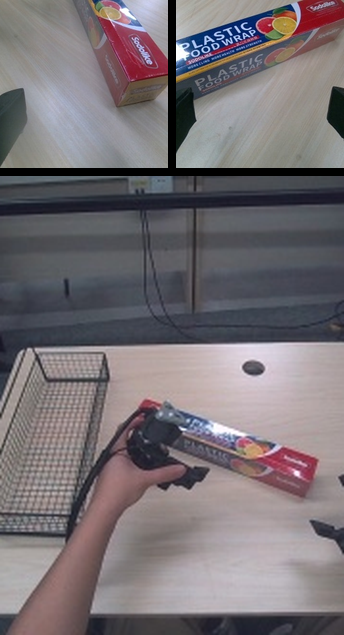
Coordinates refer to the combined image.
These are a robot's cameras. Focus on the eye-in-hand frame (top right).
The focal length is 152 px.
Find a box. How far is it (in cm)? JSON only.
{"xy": [230, 52], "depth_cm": 16.1}
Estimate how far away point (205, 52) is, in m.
0.159
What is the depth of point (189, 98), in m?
0.087
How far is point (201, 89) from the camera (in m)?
0.179
